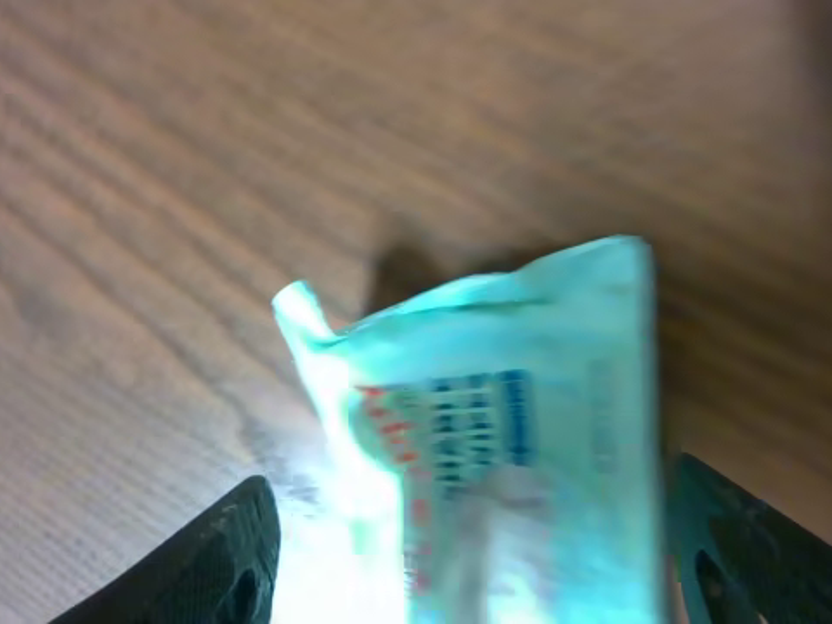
### Tool tip moves 5.2 cm along its heading. Still short of the packet @ (494, 416) afterwards?
Options: Yes | No
No

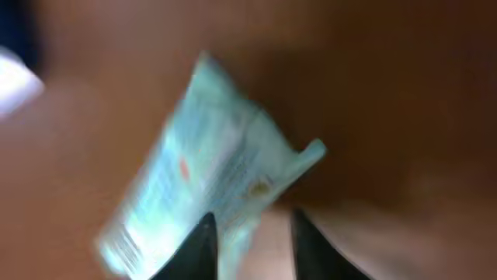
### Tool tip moves 1.9 cm along its heading. Still short of the packet afterwards?
Options: Yes | No
Yes

